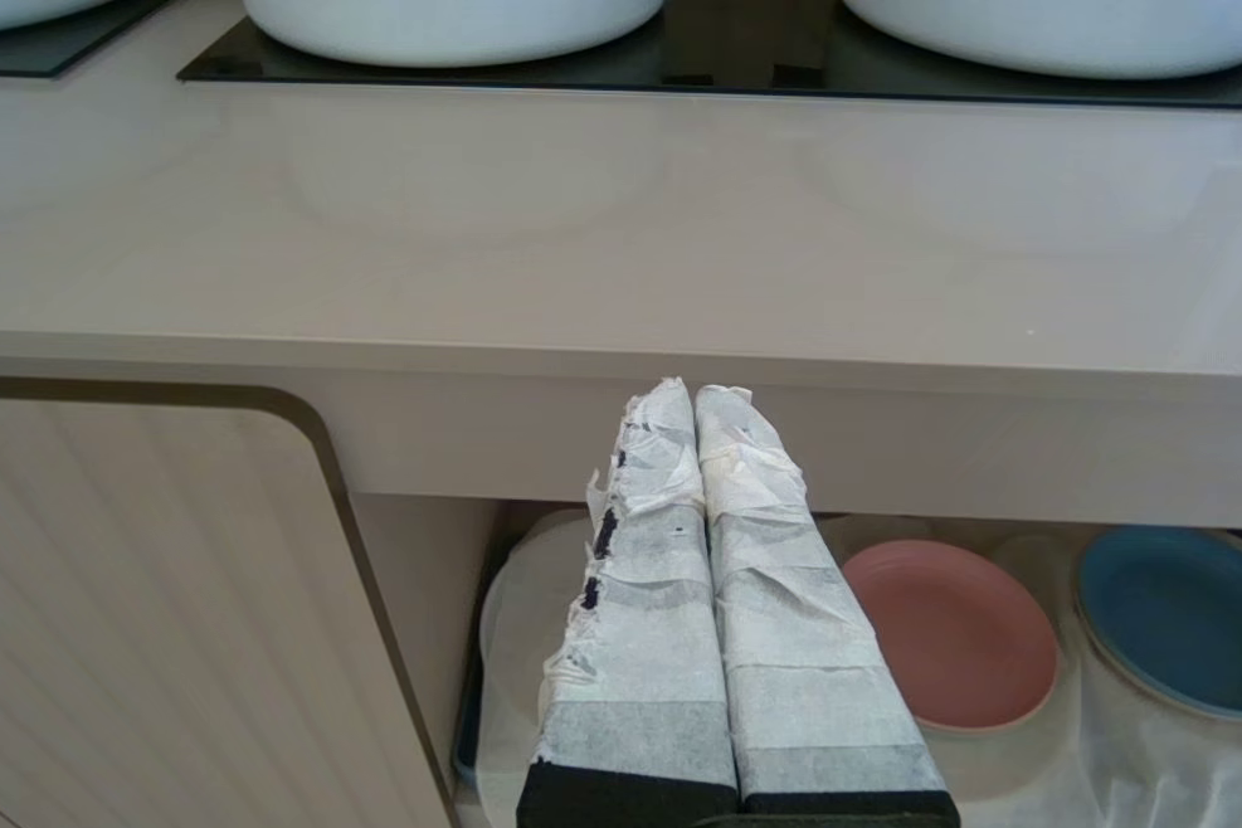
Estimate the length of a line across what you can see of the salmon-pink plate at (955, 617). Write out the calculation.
True size ≈ 18.7 cm
Edge pixels: (918, 540), (1009, 726)
Apparent size = √((1009 - 918)² + (726 - 540)²) = 207 px
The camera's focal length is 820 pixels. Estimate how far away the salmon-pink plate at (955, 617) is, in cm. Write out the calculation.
Distance from the camera = focal length × true size / apparent size = 820 × 18.7 / 207 = 74.1 cm
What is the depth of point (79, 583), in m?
0.46
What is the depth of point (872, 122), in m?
0.49
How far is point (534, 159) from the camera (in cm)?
45.3
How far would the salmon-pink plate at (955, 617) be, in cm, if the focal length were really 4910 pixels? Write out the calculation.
Distance from the camera = focal length × true size / apparent size = 4910 × 18.7 / 207 = 443.6 cm
